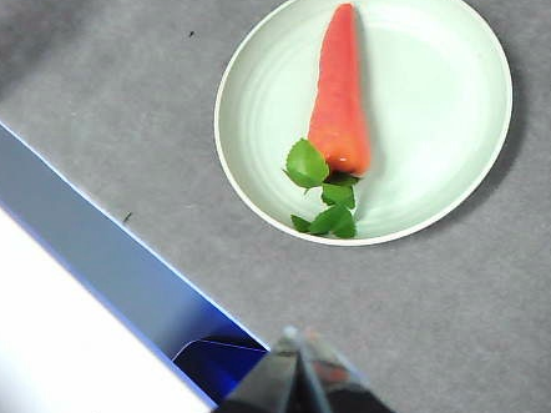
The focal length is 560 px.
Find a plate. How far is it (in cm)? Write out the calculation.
Pixel: (440, 80)
Opposite edges: (215, 110), (511, 110)
Size in pixels = 511 - 215 = 296 px
Physical size ≈ 19.8 cm
Distance = focal length · physical size / size in pixels = 560 · 19.8 / 296 = 37.5 cm
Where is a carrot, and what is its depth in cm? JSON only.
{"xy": [339, 84], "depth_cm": 37.3}
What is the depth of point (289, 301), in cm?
37.6
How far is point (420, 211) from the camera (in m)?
0.36
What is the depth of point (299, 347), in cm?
12.2
